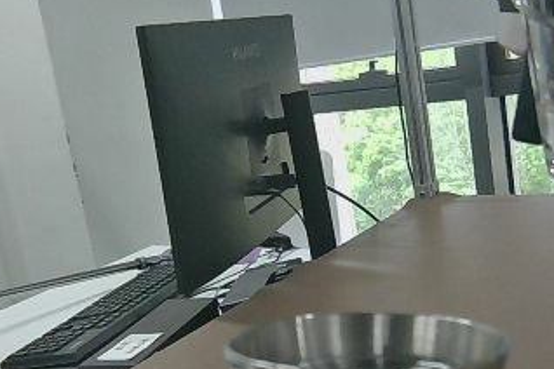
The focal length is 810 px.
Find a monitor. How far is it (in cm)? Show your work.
Pixel: (234, 136)
Edges: (213, 22), (253, 248)
Size in the image = √((253 - 213)² + (248 - 22)²) = 230 px
True size ≈ 31.4 cm
Depth = focal length × true size / size in the image = 810 × 31.4 / 230 = 110.6 cm
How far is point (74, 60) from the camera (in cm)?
243.6
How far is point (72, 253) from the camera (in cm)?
251.0
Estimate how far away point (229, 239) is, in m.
1.064
